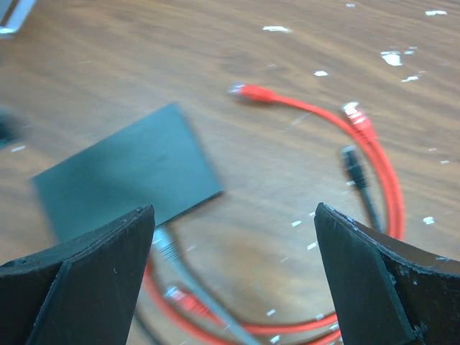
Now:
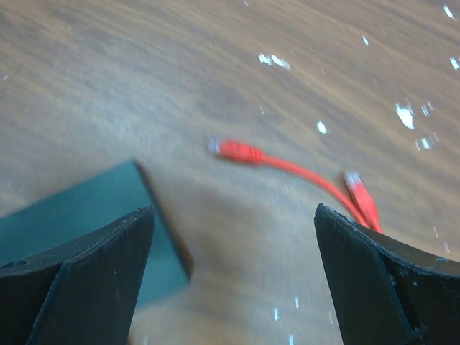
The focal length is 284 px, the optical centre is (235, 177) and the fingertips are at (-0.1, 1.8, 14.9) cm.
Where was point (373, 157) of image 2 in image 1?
[367, 91]
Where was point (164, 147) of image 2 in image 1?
[198, 98]
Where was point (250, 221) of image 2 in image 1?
[268, 148]
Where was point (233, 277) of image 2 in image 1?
[259, 195]
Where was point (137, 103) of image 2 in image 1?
[177, 69]
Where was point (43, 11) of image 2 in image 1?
[107, 16]
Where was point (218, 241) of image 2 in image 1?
[244, 166]
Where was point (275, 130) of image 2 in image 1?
[282, 78]
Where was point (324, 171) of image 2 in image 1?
[326, 105]
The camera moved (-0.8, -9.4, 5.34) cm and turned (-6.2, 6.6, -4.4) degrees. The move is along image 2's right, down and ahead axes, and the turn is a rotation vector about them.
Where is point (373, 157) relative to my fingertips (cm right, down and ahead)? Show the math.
Match in image 1: (367, 91)
Lens distortion: small
With the camera's turn undone = (367, 91) rotated by (6.2, -6.6, 4.4) degrees = (340, 70)
Shift in y = 70 - 157 = -87 px
Pixels from centre = 70 - 177 = -107 px
Depth = (focal length * move down - pixels from centre * move ahead) / shift = (284 * (-9.4) - (-107) * 5.34) / (-87) = (-2669.6 - (-571.38)) / (-87) = -2098.22 / (-87) = 24.1 cm
Right of the camera = (x - centre x) * depth / focal length = (373 - 235) * 24.1 / 284 = 11.7 cm
Down from the camera = (y - centre y) * depth / focal length = (157 - 177) * 24.1 / 284 = -1.7 cm
Offset = (right, down, depth) - fingertips = (11.7, -1.7, 24.1) - (-0.1, 1.8, 14.9) = (11.8, -3.5, 9.2) cm
Between the fingers? no
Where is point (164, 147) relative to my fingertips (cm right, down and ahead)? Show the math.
Match in image 1: (198, 98)
Lens distortion: small
With the camera's turn undone = (198, 98) rotated by (6.2, -6.6, 4.4) degrees = (170, 58)
Shift in y = 58 - 147 = -89 px
Pixels from centre = 58 - 177 = -119 px
Depth = (focal length * move down - pixels from centre * move ahead) / shift = (284 * (-9.4) - (-119) * 5.34) / (-89) = (-2669.6 - (-635.46)) / (-89) = -2034.14 / (-89) = 22.9 cm
Right of the camera = (x - centre x) * depth / focal length = (164 - 235) * 22.9 / 284 = -5.7 cm
Down from the camera = (y - centre y) * depth / focal length = (147 - 177) * 22.9 / 284 = -2.4 cm
Offset = (right, down, depth) - fingertips = (-5.7, -2.4, 22.9) - (-0.1, 1.8, 14.9) = (-5.6, -4.2, 8.0) cm
Between the fingers? no
